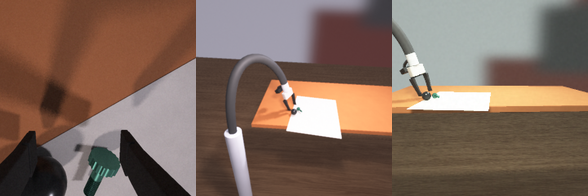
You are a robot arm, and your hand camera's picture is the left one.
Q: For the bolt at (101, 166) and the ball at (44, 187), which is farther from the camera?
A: The bolt.
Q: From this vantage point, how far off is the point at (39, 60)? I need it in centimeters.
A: 12.1 cm.
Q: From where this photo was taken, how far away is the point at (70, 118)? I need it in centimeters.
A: 15.1 cm.
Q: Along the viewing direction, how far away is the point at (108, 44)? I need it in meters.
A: 0.134 m.
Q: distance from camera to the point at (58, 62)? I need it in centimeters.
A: 12.6 cm.
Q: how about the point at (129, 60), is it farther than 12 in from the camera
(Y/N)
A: N.
